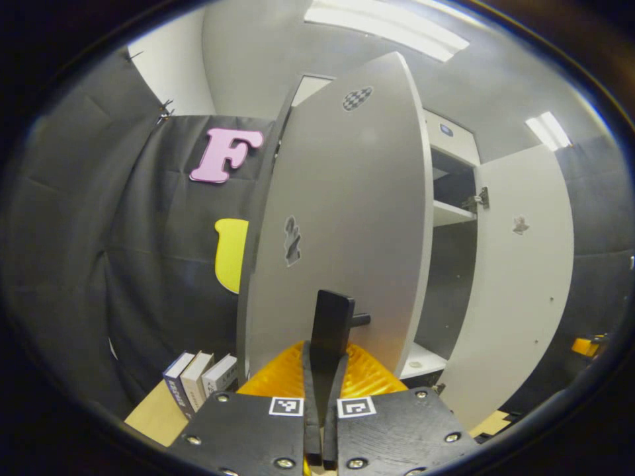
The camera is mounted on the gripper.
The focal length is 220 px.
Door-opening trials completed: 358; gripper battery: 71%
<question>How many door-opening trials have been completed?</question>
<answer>358 door-opening trials have been completed.</answer>
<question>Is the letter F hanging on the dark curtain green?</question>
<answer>No, it is pink.</answer>
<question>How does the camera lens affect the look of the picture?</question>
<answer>Strong fisheye curve with dark corners</answer>
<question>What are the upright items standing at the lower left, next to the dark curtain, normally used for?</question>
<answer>Reading</answer>
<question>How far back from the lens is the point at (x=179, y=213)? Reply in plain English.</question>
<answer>Looks like 32.8 cm.</answer>
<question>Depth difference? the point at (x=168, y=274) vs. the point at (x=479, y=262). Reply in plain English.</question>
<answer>Looks like 12.5 cm.</answer>
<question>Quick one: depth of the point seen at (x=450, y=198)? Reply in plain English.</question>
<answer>Approximately 23.5 cm.</answer>
